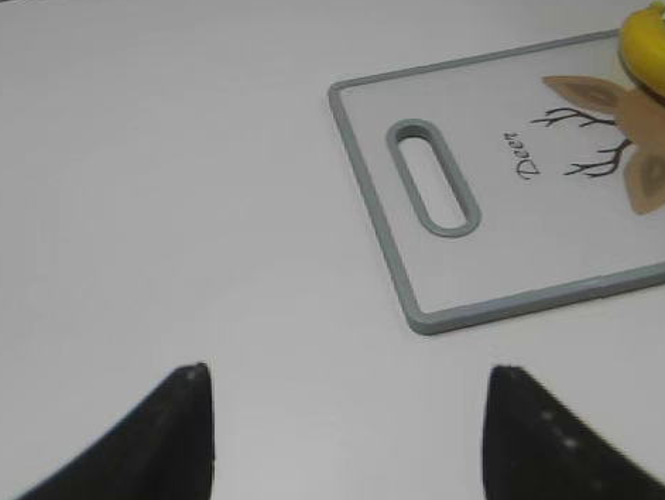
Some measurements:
depth of pixel <331, 132> (centimeters): 50.1
range to the cutting board at <472, 270> (centimeters): 41.1
pixel <144, 58> depth value (centimeters): 56.6
